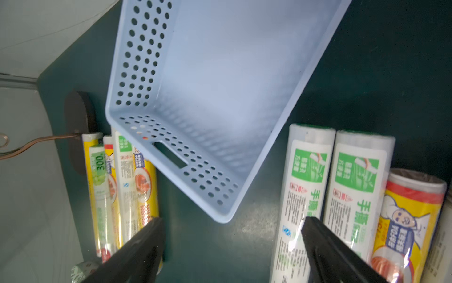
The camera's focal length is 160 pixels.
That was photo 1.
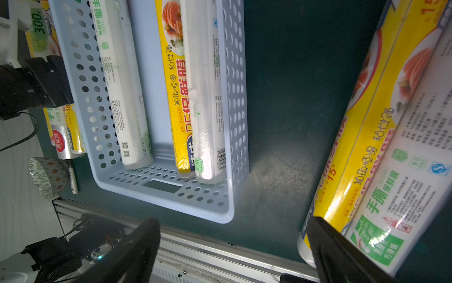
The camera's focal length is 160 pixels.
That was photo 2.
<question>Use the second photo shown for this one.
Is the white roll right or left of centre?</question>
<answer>left</answer>
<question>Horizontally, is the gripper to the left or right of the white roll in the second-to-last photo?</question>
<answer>left</answer>
